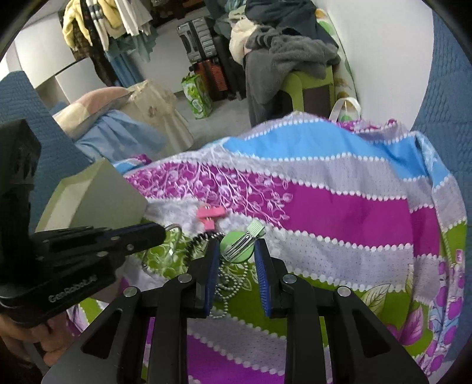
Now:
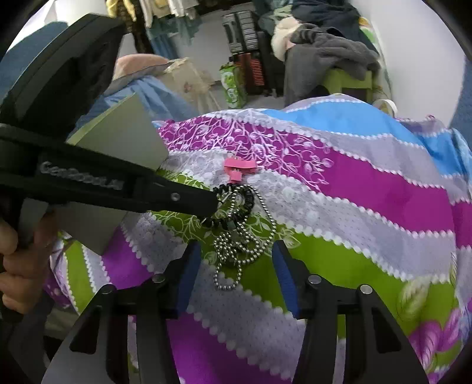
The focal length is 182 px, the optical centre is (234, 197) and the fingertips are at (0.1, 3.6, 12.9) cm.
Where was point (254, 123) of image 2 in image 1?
[217, 165]
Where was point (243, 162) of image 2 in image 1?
[214, 210]
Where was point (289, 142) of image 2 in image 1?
[251, 181]
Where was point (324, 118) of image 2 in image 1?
[283, 144]
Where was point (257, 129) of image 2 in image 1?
[221, 170]
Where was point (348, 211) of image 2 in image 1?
[307, 243]
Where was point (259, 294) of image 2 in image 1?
[243, 319]
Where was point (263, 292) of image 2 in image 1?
[245, 317]
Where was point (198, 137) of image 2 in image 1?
[170, 182]
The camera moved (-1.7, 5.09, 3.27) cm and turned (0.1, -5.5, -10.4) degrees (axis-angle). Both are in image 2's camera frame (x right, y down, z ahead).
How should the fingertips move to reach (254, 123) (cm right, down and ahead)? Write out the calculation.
In image 1: (217, 165)
Lens distortion: too large to triangulate
Depth: about 22.5 cm
Right of the camera: about 2.6 cm
Down from the camera: about -9.8 cm
From the fingertips = (right, down, depth) - fingertips = (2.6, -9.8, 22.5) - (0.1, 3.6, 12.9) = (2.5, -13.4, 9.6) cm
Between the fingers? no
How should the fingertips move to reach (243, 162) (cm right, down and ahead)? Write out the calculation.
In image 1: (214, 210)
Lens distortion: small
With the camera's turn undone = (214, 210) rotated by (-0.1, 5.5, 10.4) degrees = (229, 208)
Shift in y = 208 - 162 = 46 px
Pixels from centre = 208 - 197 = 11 px
Depth = (focal length * move down - pixels from centre * move ahead) / shift = (182 * 5.09 - 11 * 3.27) / 46 = (926.38 - 35.97) / 46 = 890.41 / 46 = 19.4 cm
Right of the camera = (x - centre x) * depth / focal length = (243 - 234) * 19.4 / 182 = 1.0 cm
Down from the camera = (y - centre y) * depth / focal length = (162 - 197) * 19.4 / 182 = -3.7 cm
From the fingertips = (right, down, depth) - fingertips = (1.0, -3.7, 19.4) - (0.1, 3.6, 12.9) = (0.9, -7.3, 6.5) cm
Between the fingers? no
